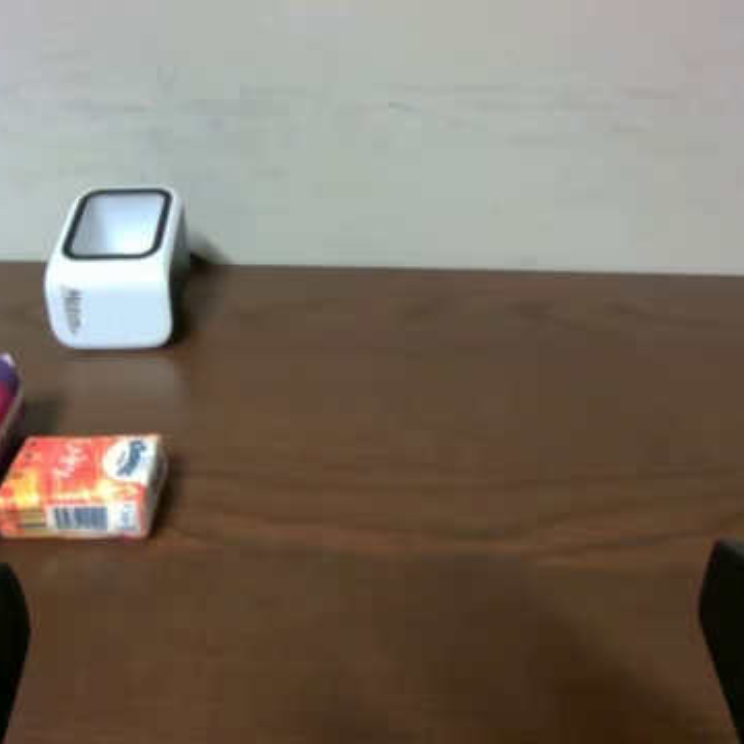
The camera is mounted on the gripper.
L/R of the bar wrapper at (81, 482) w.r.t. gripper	left
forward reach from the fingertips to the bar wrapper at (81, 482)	19cm
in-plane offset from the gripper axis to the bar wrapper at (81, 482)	left 13cm; down 11cm
